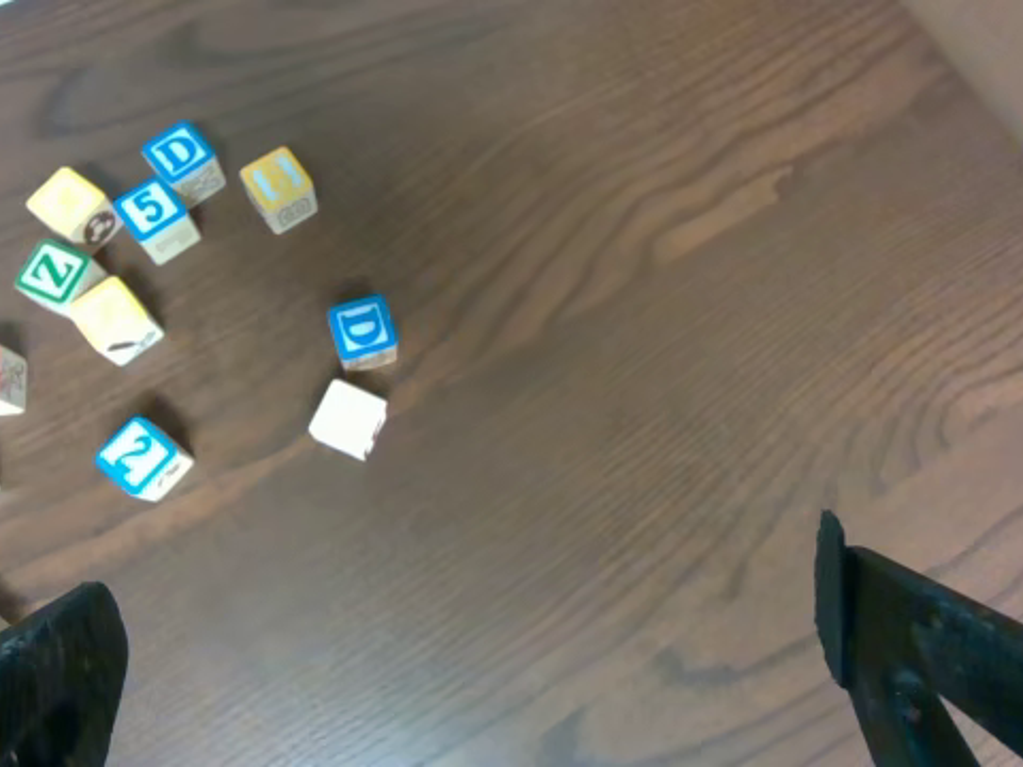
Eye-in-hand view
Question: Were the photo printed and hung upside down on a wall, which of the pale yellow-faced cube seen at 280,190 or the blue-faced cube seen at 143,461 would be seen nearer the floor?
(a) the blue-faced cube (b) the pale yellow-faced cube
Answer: b

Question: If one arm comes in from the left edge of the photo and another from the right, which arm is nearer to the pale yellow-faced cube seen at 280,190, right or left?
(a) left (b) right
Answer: a

